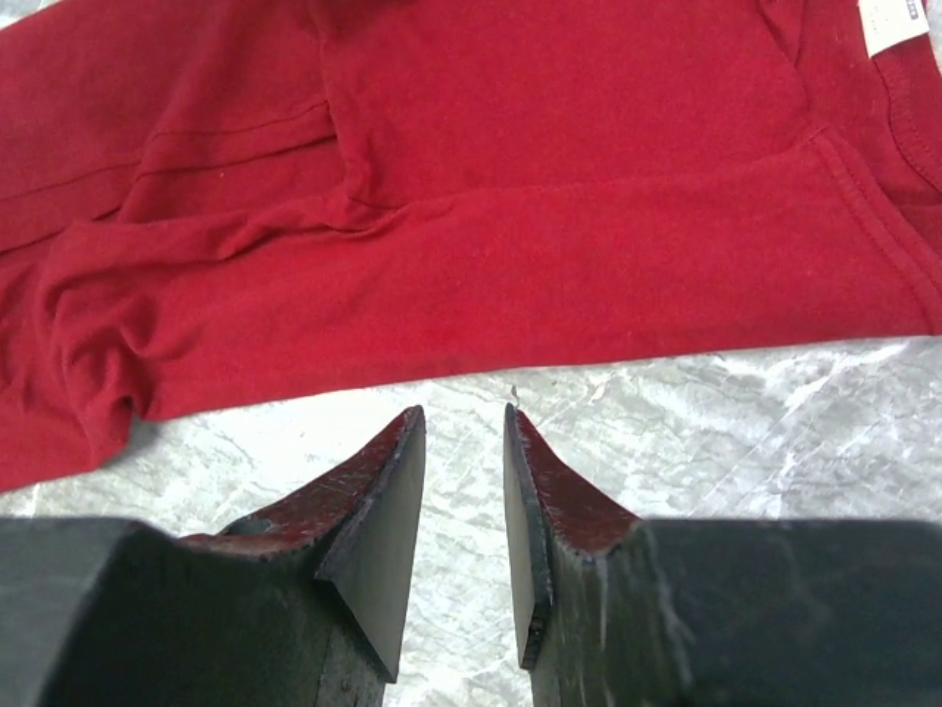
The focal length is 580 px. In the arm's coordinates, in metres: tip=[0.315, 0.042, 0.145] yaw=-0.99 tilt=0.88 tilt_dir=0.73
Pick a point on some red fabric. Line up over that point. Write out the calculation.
Red fabric: at (292, 198)
Going straight down, the gripper lands at: (522, 386)
Gap right in the picture ≈ -0.116 m
Gap up in the picture ≈ 0.094 m
Picture right, in the arm's axes = (cos(yaw), sin(yaw)) = (cos(-0.99), sin(-0.99)) = (0.549, -0.836)
Picture up, in the arm's axes = (-sin(yaw), cos(yaw)) = (0.836, 0.549)
Move = gap right × picture right + gap up × picture up = -0.116 × (0.549, -0.836) + 0.094 × (0.836, 0.549) = (0.015, 0.149) m
Goal = tip + move = (0.315, 0.042) + (0.015, 0.149) = (0.330, 0.191) m
Distance to move = √(0.015² + 0.149²) = 0.150 m
Lined up before moving (within 0.02 m)? 0.150 ≥ 0.02, so no
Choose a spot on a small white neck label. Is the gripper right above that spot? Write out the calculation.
Small white neck label: at (885, 25)
Going straight down, the gripper lands at: (522, 386)
Gap right in the picture ≈ 0.157 m
Gap up in the picture ≈ 0.157 m
Picture right, in the arm's axes = (cos(yaw), sin(yaw)) = (cos(-0.99), sin(-0.99)) = (0.549, -0.836)
Picture up, in the arm's axes = (-sin(yaw), cos(yaw)) = (0.836, 0.549)
Move = gap right × picture right + gap up × picture up = 0.157 × (0.549, -0.836) + 0.157 × (0.836, 0.549) = (0.217, -0.045) m
Goal = tip + move = (0.315, 0.042) + (0.217, -0.045) = (0.532, -0.003) m
Distance to move = √(0.217² + (-0.045)²) = 0.222 m
Lined up (within 0.02 m)? 0.222 ≥ 0.02, so no
